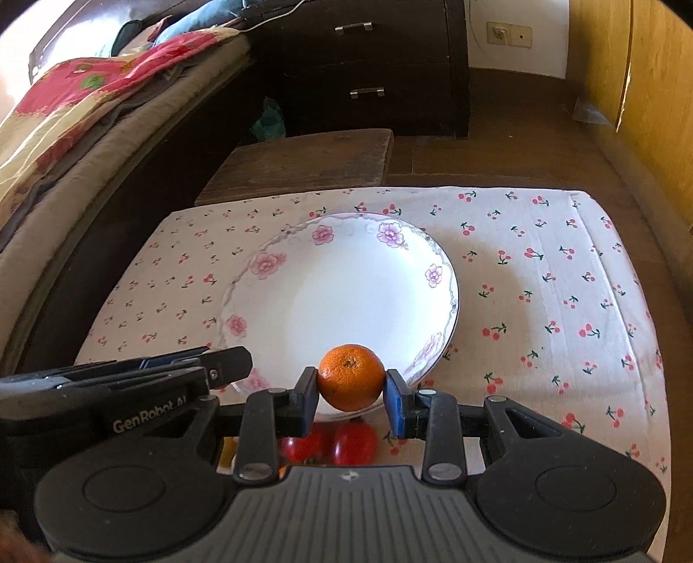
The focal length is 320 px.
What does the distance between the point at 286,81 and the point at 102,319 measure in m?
0.767

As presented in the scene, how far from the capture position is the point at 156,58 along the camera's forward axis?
1.285 feet

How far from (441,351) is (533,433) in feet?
0.382

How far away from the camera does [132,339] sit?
286mm

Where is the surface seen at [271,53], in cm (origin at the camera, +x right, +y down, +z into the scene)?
(-20.8, -66.2, 66.0)

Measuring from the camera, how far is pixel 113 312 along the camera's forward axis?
317mm

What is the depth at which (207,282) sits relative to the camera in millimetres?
318

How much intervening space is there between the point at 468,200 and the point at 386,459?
25.2cm

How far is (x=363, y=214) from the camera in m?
0.279

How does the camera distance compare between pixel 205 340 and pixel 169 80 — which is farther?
pixel 169 80

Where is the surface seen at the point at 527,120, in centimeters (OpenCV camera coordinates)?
(60.3, -61.1, 84.3)

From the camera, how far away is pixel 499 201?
0.967ft

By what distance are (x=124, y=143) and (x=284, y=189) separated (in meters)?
0.284

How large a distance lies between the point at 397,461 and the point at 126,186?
506 mm

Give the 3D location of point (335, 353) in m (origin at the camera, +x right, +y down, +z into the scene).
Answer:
(-0.006, 0.023, 0.139)

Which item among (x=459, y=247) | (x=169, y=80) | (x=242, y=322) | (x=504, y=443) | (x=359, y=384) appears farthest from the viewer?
(x=169, y=80)

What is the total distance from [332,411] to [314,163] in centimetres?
33.5

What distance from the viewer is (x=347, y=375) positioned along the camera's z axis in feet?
0.431

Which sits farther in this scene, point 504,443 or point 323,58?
point 323,58

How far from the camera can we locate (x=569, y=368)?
0.189 m

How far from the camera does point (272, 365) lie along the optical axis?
0.769 ft

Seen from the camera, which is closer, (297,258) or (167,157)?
(297,258)

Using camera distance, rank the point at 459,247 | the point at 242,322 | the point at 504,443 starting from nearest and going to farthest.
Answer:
the point at 504,443
the point at 242,322
the point at 459,247
